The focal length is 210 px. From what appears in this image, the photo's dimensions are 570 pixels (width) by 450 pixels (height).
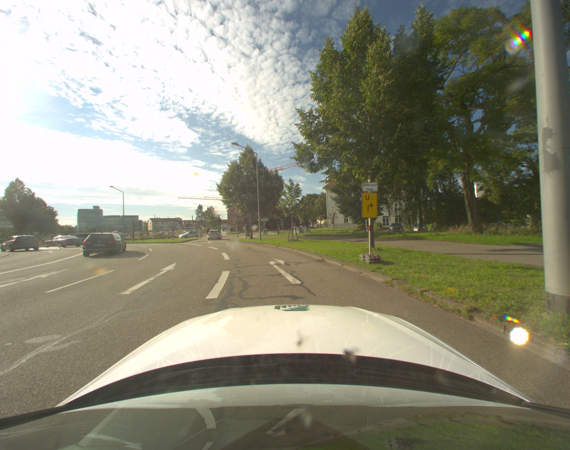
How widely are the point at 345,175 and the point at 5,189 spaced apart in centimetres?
7352

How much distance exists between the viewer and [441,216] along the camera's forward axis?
72.7ft

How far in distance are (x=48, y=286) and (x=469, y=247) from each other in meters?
16.4

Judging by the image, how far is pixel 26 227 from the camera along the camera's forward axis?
48.3 m

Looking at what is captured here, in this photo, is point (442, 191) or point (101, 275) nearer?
point (101, 275)

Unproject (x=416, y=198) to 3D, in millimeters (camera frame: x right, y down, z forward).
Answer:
(13031, -2515, 21777)

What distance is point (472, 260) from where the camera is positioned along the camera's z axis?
23.9 ft

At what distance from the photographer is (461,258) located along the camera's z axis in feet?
25.6

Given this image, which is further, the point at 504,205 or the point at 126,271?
the point at 504,205

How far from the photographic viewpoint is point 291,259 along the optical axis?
387 inches

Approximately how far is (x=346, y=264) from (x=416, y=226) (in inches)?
812

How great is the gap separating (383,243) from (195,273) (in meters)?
12.0

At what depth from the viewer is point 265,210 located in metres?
25.7

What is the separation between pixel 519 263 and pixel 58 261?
19760 millimetres

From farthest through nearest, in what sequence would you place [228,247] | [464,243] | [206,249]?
[228,247] → [206,249] → [464,243]

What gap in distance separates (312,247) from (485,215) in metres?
19.8

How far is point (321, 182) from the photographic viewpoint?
12760 mm

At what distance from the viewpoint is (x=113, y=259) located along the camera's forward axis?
37.6ft

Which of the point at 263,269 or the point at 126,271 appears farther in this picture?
the point at 126,271

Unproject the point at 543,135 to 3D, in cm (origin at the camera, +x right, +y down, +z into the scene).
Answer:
(355, -121, 298)

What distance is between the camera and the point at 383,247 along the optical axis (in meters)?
11.6

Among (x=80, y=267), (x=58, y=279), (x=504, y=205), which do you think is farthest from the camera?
(x=504, y=205)

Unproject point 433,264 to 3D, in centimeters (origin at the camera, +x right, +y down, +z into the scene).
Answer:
(461, 129, 679)
